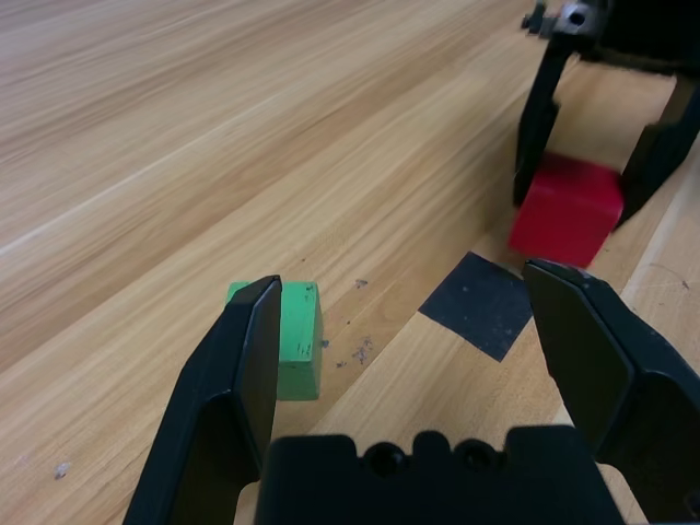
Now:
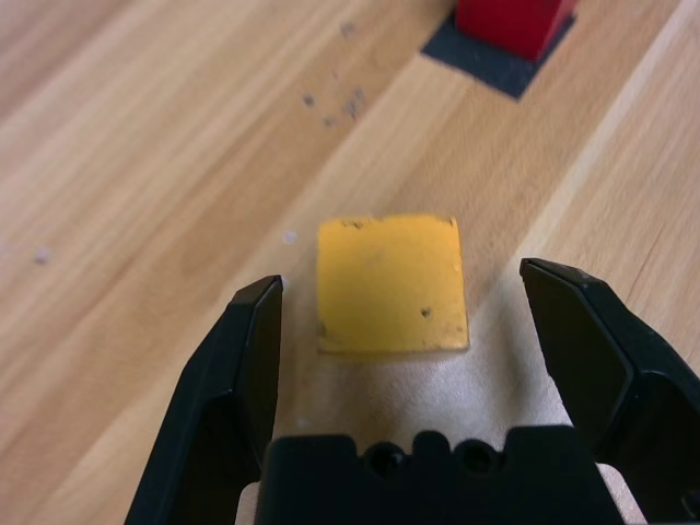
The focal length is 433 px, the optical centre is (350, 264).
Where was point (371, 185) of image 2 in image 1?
[373, 430]
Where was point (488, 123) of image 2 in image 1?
[476, 380]
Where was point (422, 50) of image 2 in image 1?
[422, 309]
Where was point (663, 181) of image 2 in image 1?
hidden
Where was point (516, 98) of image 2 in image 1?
[498, 361]
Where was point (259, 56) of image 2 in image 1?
hidden
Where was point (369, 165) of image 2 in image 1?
[372, 410]
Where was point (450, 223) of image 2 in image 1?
hidden
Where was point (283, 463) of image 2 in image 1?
on the gripper
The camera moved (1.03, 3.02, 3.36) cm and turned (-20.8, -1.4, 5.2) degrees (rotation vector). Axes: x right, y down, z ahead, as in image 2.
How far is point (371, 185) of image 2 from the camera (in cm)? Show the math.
In image 1: (373, 430)
Lens distortion: small
Corrected for the turn = (373, 430) rotated by (20.8, 1.4, -5.2) degrees = (389, 263)
Shift in y = 263 - 185 = 78 px
Pixels from centre = 263 - 264 = -1 px
Depth = (focal length · move down - pixels from centre · move ahead) / shift = (433 · 3.02 - (-1) · 3.36) / 78 = (1307.66 - (-3.36)) / 78 = 1311.02 / 78 = 16.8 cm
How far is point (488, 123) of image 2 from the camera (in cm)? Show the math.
In image 1: (476, 380)
Lens distortion: small
Corrected for the turn = (476, 380) rotated by (20.8, 1.4, -5.2) degrees = (487, 208)
Shift in y = 208 - 123 = 85 px
Pixels from centre = 208 - 264 = -56 px
Depth = (focal length · move down - pixels from centre · move ahead) / shift = (433 · 3.02 - (-56) · 3.36) / 85 = (1307.66 - (-188.16)) / 85 = 1495.82 / 85 = 17.6 cm
